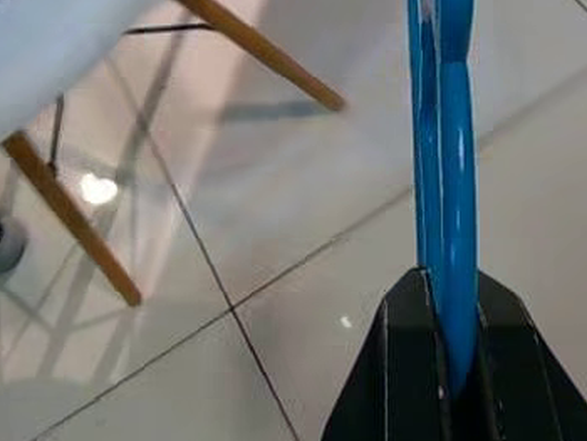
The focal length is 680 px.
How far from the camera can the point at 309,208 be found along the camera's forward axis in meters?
0.91

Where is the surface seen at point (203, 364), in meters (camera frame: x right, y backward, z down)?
(-0.110, -0.884, 0.178)

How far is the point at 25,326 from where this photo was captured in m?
1.00

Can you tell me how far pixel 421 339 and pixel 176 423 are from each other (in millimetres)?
837

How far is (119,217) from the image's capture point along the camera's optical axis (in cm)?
101.5

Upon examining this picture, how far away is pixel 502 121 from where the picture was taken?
85.9 cm

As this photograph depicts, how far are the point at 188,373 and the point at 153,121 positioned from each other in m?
0.39

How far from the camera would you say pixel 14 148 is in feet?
2.44

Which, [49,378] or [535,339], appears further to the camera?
[49,378]

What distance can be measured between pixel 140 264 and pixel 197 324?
0.430 feet

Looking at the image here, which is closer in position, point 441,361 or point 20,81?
point 441,361

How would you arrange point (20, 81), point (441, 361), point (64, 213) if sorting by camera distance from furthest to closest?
point (64, 213) → point (20, 81) → point (441, 361)

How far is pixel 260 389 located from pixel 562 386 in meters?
0.80

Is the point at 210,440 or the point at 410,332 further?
the point at 210,440

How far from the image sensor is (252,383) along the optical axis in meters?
0.85

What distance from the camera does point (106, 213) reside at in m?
1.03

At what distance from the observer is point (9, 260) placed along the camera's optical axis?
1.04 metres

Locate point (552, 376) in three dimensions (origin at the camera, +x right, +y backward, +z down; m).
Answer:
(0.030, -0.076, 0.018)

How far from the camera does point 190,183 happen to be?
0.99m

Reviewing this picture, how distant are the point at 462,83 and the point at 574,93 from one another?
2.743ft

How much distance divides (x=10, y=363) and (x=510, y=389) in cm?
101.1

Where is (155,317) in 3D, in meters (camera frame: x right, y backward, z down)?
(-0.179, -0.934, 0.126)

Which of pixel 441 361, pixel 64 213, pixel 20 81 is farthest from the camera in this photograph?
pixel 64 213
